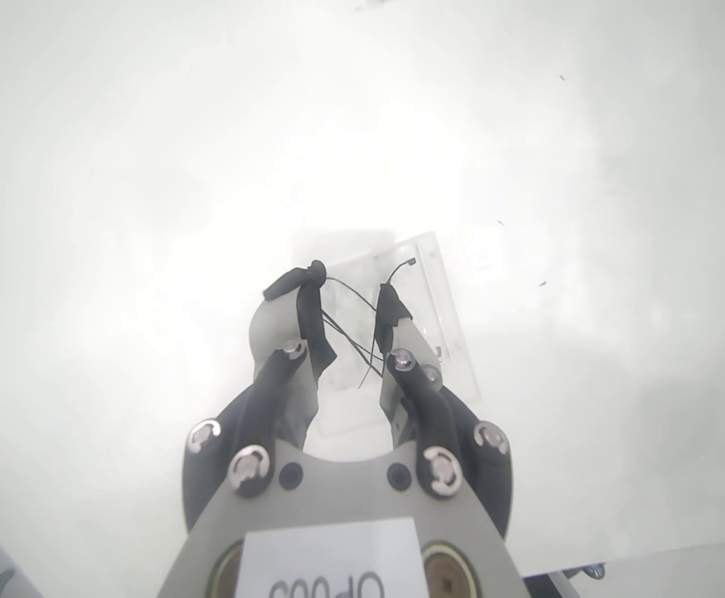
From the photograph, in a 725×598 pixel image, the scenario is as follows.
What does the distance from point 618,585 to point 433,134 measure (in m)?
0.365

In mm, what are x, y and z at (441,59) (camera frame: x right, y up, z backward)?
(52, 134, -142)

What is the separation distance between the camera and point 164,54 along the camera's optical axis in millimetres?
156

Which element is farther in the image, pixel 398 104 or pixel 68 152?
pixel 68 152

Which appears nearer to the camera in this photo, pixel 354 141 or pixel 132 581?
pixel 354 141

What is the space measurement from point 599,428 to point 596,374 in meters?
0.041

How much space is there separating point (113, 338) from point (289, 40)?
0.241m

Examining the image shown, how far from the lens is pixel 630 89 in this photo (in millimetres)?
136

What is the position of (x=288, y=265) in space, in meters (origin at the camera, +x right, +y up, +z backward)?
(-0.042, 0.021, -0.173)

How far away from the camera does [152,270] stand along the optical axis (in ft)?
0.602

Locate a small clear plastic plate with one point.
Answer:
(448, 317)

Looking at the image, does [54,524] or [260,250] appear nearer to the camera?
[260,250]

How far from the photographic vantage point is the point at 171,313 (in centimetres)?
18.8

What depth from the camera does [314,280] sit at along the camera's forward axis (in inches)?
4.87

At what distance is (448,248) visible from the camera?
0.161m

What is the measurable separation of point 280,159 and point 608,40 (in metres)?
0.189

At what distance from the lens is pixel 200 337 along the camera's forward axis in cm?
18.9

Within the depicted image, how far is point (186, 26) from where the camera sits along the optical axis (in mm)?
152
